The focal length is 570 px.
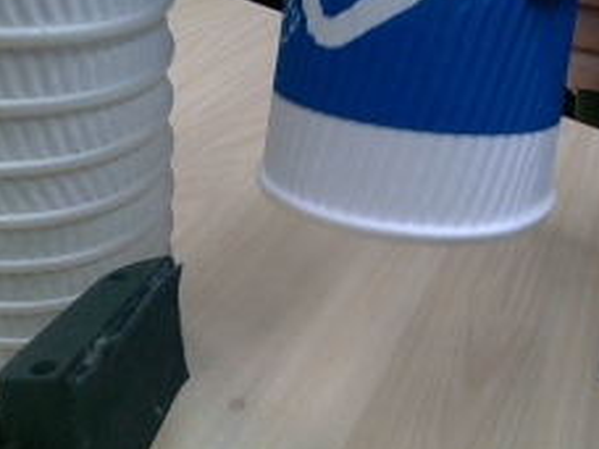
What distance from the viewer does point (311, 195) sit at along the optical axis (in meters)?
0.126

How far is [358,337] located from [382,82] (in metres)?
0.159

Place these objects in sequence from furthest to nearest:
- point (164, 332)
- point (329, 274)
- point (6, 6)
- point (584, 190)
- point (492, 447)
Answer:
point (584, 190) → point (329, 274) → point (492, 447) → point (6, 6) → point (164, 332)

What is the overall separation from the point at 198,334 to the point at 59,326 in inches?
6.55

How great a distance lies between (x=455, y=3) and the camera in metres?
0.106

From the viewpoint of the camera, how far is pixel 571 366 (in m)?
0.258

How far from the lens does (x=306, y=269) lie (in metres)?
0.281

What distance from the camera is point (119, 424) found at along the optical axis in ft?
0.242

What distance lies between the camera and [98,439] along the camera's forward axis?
0.069 m

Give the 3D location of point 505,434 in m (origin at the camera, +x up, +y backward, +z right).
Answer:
(-0.085, -0.222, 0.084)

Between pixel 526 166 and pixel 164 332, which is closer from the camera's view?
pixel 164 332

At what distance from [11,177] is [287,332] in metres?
0.141

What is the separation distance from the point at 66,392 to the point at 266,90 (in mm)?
384

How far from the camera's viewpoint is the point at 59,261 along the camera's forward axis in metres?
0.151

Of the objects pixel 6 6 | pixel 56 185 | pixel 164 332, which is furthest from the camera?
pixel 56 185

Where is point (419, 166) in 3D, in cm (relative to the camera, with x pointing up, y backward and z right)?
(1.2, -11.6, 2.5)

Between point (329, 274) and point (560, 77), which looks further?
point (329, 274)

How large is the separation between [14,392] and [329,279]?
21.9 cm

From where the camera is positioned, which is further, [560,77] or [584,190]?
[584,190]

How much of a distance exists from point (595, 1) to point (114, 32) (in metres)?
0.153

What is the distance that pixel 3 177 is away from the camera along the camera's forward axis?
0.134m

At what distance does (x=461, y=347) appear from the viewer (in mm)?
256

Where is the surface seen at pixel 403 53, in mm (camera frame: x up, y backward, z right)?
(33, -111, 20)
